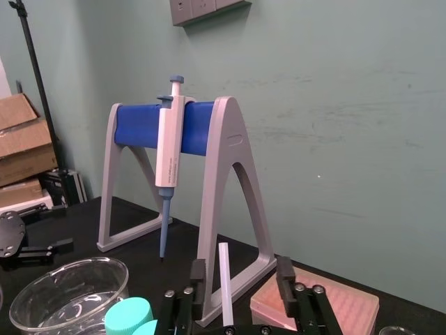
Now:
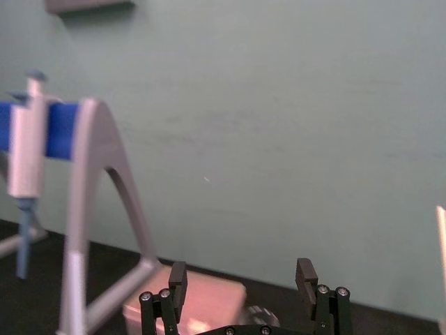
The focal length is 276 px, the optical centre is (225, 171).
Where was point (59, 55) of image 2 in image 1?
[181, 61]
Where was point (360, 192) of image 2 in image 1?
out of view
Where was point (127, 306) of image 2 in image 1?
[253, 300]
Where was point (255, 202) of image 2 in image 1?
[377, 204]
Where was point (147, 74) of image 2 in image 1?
[260, 70]
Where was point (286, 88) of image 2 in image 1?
[425, 71]
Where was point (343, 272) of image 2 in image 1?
out of view
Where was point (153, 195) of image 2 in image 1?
[262, 190]
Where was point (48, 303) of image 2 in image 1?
[179, 282]
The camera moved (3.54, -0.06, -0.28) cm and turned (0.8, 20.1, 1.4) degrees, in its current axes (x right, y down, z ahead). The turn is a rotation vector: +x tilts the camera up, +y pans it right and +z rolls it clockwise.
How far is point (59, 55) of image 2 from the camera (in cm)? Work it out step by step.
Match in image 1: (181, 61)
Lens distortion: small
Corrected for the turn = (181, 61) rotated by (-0.8, -20.1, -1.4) degrees = (68, 54)
Disparity in x = 68 − 59 = 9 px, too small to triangulate
Estimated depth ≈ 77.7 cm
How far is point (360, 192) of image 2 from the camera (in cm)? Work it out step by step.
Match in image 1: out of view, so can't triangulate
Estimated depth ≈ 59.5 cm
